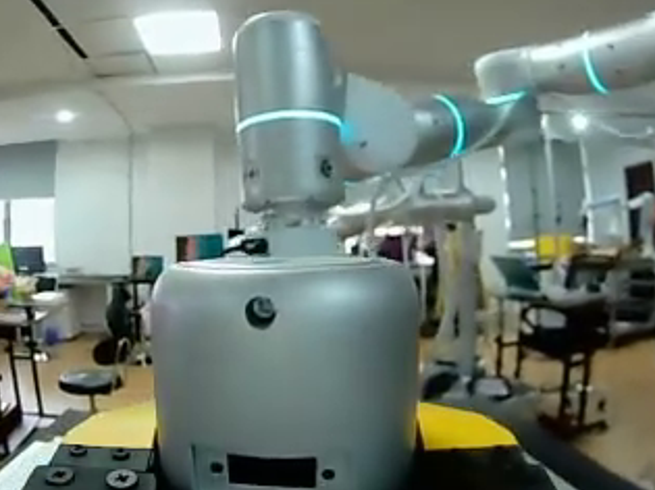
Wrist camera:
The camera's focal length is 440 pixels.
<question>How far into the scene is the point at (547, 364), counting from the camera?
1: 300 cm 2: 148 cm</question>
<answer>1</answer>
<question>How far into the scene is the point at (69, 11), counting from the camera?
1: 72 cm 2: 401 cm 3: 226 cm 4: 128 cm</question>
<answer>3</answer>
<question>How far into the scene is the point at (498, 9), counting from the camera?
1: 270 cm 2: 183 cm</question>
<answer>1</answer>
